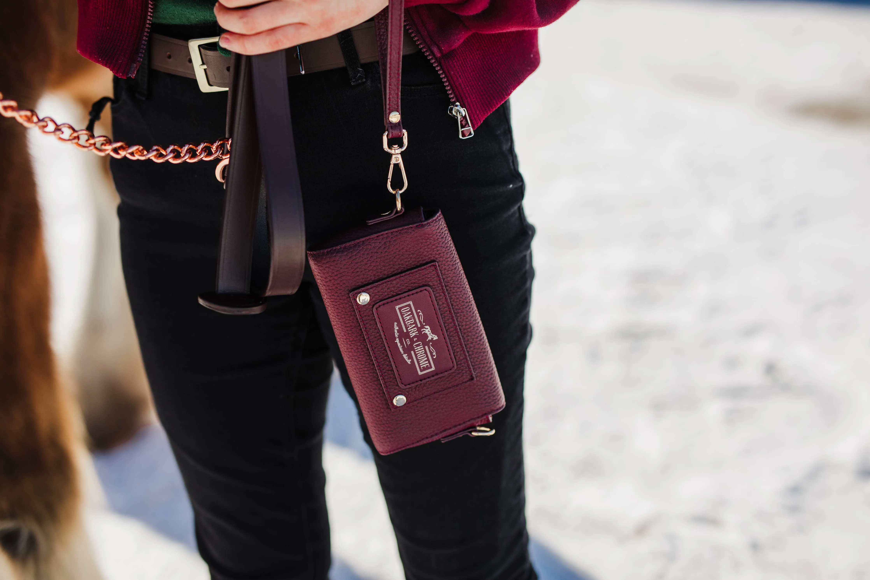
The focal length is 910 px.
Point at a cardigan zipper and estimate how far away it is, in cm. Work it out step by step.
Pixel: (453, 103)
Edge pixels: (405, 13), (471, 136)
Span in the image = √((471 − 405)² + (136 − 13)²) = 140 px
True span ≈ 11.9 cm
Distance = focal length × true span / span in the image = 910 × 11.9 / 140 = 77.3 cm
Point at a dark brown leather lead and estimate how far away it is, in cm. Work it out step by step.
Pixel: (239, 202)
Edge pixels: (234, 313), (244, 56)
Span in the image = √((244 − 234)² + (313 − 56)²) = 257 px
True span ≈ 21.9 cm
Distance = focal length × true span / span in the image = 910 × 21.9 / 257 = 77.5 cm
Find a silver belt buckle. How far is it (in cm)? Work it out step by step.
Pixel: (201, 65)
Edge pixels: (196, 38), (209, 92)
Span in the image = √((209 − 196)² + (92 − 38)²) = 56 px
True span ≈ 4.7 cm
Distance = focal length × true span / span in the image = 910 × 4.7 / 56 = 76.4 cm
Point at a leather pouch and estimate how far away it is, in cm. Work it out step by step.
Pixel: (409, 332)
Edge pixels: (371, 226), (445, 436)
Span in the image = √((445 − 371)² + (436 − 226)²) = 223 px
True span ≈ 19.5 cm
Distance = focal length × true span / span in the image = 910 × 19.5 / 223 = 79.6 cm
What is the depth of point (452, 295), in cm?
79.1
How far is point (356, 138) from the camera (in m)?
0.77
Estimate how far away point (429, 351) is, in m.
0.80
